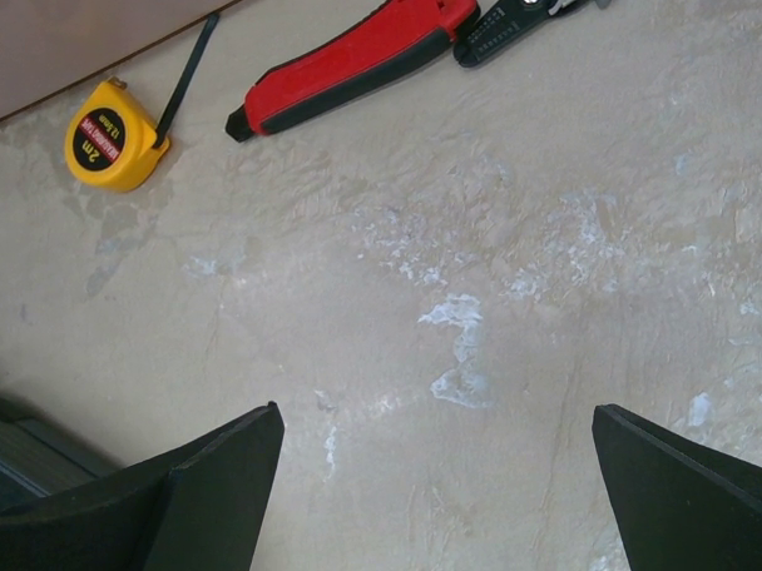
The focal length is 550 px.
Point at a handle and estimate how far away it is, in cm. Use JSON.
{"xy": [407, 31], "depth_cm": 28.4}
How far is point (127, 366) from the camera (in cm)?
33.4
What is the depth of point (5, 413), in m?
0.33
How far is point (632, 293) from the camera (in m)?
0.26
